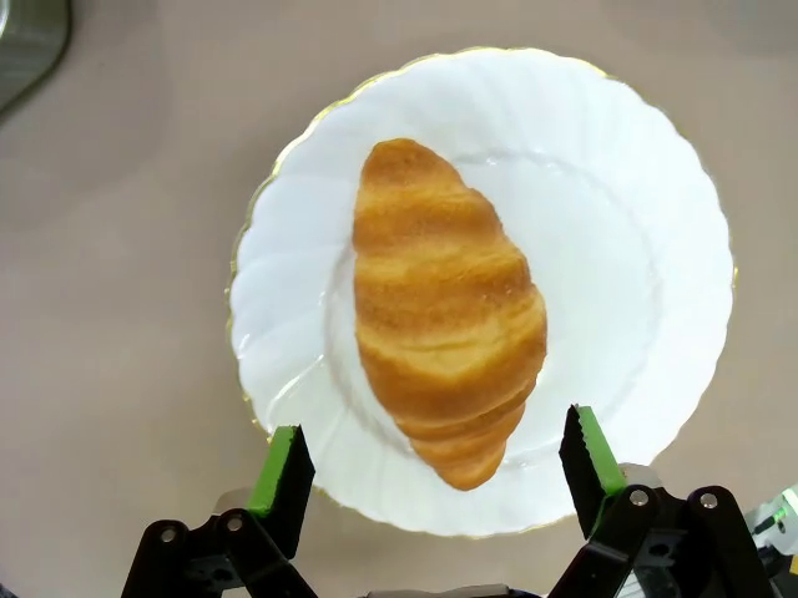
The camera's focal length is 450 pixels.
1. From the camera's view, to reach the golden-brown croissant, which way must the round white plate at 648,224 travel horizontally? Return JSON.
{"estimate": "left"}
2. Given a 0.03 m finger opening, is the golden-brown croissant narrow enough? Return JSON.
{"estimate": false}
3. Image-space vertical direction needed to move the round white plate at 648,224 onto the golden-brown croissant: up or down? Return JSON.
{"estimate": "down"}
